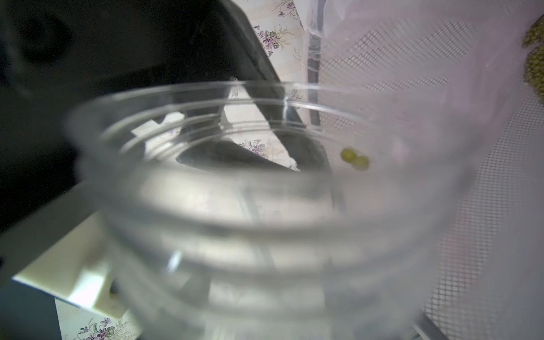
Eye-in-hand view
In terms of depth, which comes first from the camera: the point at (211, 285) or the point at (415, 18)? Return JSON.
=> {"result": "point at (211, 285)"}
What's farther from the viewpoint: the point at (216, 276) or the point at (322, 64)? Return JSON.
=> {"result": "point at (322, 64)"}
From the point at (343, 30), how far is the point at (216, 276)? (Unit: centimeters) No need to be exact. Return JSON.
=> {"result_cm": 15}
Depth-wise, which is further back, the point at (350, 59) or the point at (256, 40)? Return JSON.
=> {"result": "point at (350, 59)"}
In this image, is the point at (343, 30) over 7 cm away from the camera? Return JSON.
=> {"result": true}
